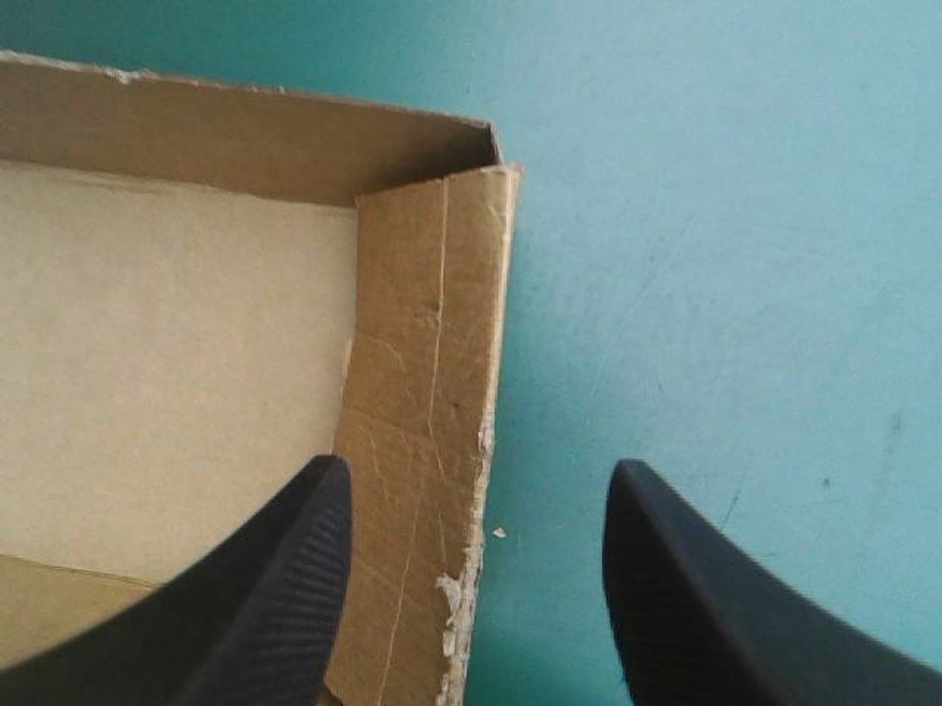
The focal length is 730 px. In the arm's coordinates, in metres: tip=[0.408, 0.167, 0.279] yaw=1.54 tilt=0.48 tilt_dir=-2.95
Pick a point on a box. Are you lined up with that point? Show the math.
Box: pixel (253, 280)
Where the gripper would land: (518, 442)
Gap right in the picture ≈ -0.112 m
Gap up in the picture ≈ 0.067 m
Picture right, in the arm's axes = (cos(yaw), sin(yaw)) = (cos(1.54), sin(1.54)) = (0.031, 1.000)
Picture up, in the arm's axes = (-sin(yaw), cos(yaw)) = (-1.000, 0.031)
Move = gap right × picture right + gap up × picture up = -0.112 × (0.031, 1.000) + 0.067 × (-1.000, 0.031) = (-0.070, -0.110) m
Goal = tip + move = (0.408, 0.167) + (-0.070, -0.110) = (0.338, 0.057) m
Distance to move = √((-0.070)² + (-0.110)²) = 0.130 m
Lined up (within 0.02 m)? 0.130 ≥ 0.02, so no
